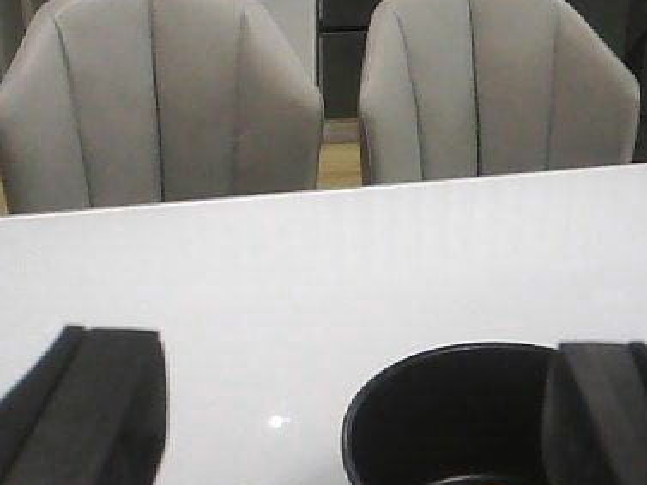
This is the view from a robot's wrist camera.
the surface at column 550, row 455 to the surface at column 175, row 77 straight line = 50.2 inches
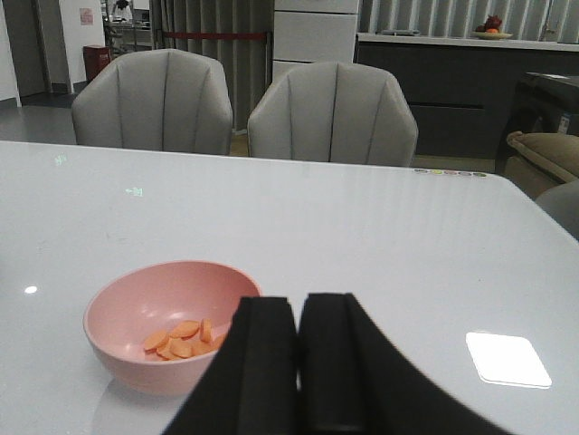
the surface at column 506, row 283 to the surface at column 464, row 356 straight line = 6.3 inches
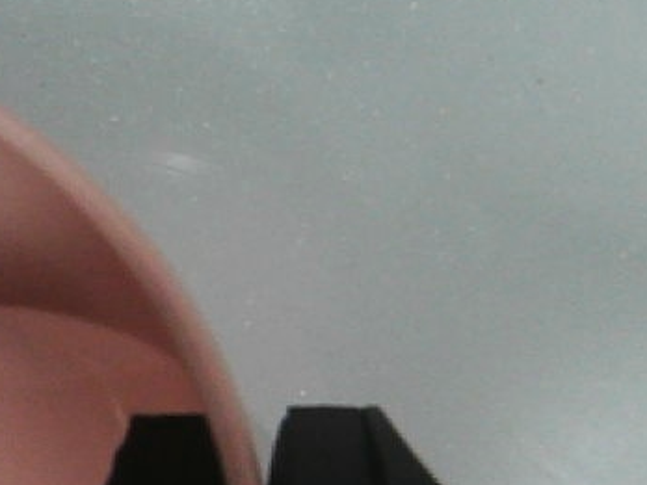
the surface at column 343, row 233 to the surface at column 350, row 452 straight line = 3.1 inches
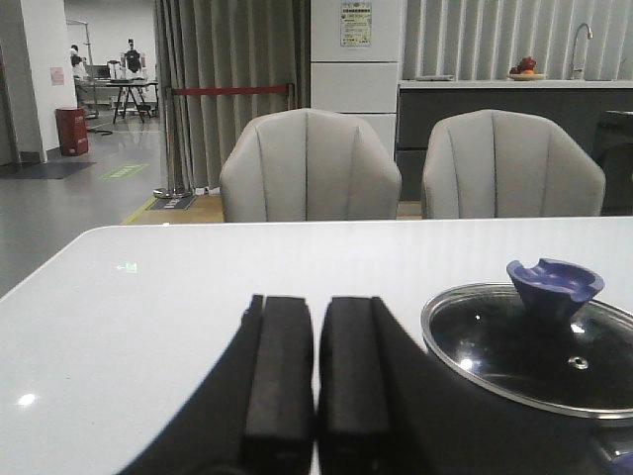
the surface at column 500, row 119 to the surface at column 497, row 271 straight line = 32.7 inches
